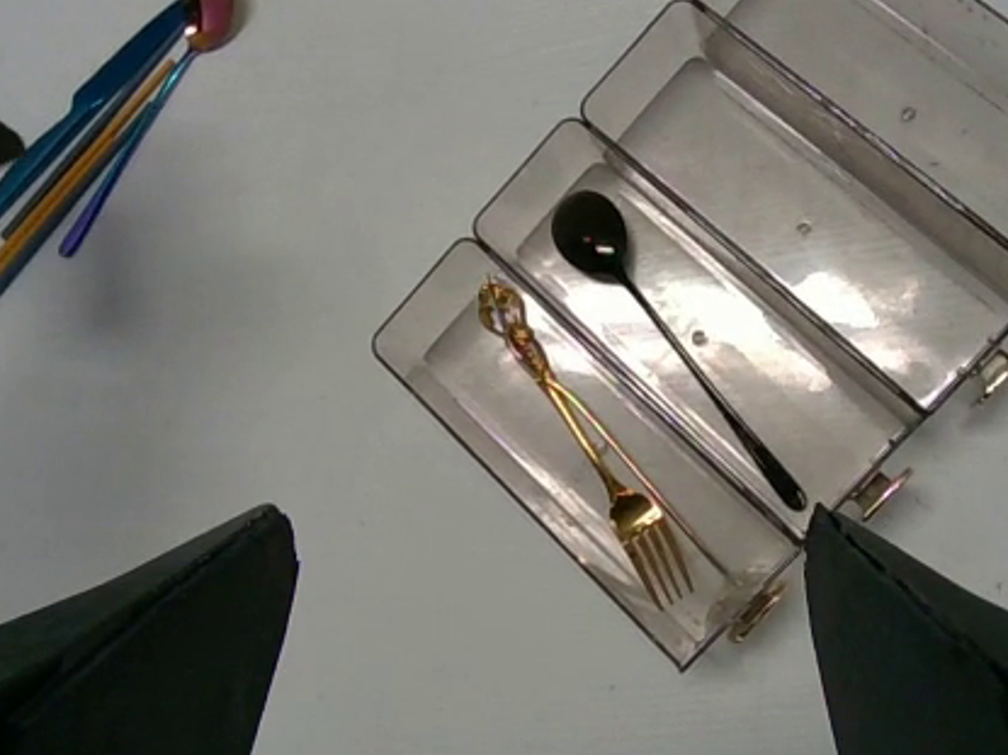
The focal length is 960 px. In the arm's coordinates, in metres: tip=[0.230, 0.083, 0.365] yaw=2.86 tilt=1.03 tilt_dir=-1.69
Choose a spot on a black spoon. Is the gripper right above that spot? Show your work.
Black spoon: at (591, 234)
Going straight down, the gripper lands at: (754, 535)
Error right in the picture ≈ -0.086 m
Error up in the picture ≈ 0.163 m
Picture right, in the arm's axes = (cos(yaw), sin(yaw)) = (cos(2.86), sin(2.86)) = (-0.961, 0.278)
Picture up, in the arm's axes = (-sin(yaw), cos(yaw)) = (-0.278, -0.961)
Move = error right × picture right + error up × picture up = -0.086 × (-0.961, 0.278) + 0.163 × (-0.278, -0.961) = (0.037, -0.181) m
Target = tip + move = (0.230, 0.083) + (0.037, -0.181) = (0.267, -0.098) m
Distance to move = √(0.037² + (-0.181)²) = 0.185 m
Lined up (within 0.02 m)? 0.185 ≥ 0.02, so no
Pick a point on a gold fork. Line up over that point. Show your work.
Gold fork: at (640, 520)
Going straight down, the gripper lands at: (754, 535)
Error right in the picture ≈ -0.059 m
Error up in the picture ≈ 0.007 m
Picture right, in the arm's axes = (cos(yaw), sin(yaw)) = (cos(2.86), sin(2.86)) = (-0.961, 0.278)
Picture up, in the arm's axes = (-sin(yaw), cos(yaw)) = (-0.278, -0.961)
Move = error right × picture right + error up × picture up = -0.059 × (-0.961, 0.278) + 0.007 × (-0.278, -0.961) = (0.055, -0.023) m
Target = tip + move = (0.230, 0.083) + (0.055, -0.023) = (0.285, 0.060) m
Distance to move = √(0.055² + (-0.023)²) = 0.060 m
Lined up before the move (within 0.02 m)? 0.060 ≥ 0.02, so no
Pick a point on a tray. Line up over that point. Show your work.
Tray: at (856, 173)
Going straight down, the gripper lands at: (754, 535)
Error right in the picture ≈ 0.056 m
Error up in the picture ≈ 0.186 m
Picture right, in the arm's axes = (cos(yaw), sin(yaw)) = (cos(2.86), sin(2.86)) = (-0.961, 0.278)
Picture up, in the arm's axes = (-sin(yaw), cos(yaw)) = (-0.278, -0.961)
Move = error right × picture right + error up × picture up = 0.056 × (-0.961, 0.278) + 0.186 × (-0.278, -0.961) = (-0.106, -0.163) m
Target = tip + move = (0.230, 0.083) + (-0.106, -0.163) = (0.124, -0.080) m
Distance to move = √((-0.106)² + (-0.163)²) = 0.194 m
Lined up before the move (within 0.02 m)? 0.194 ≥ 0.02, so no
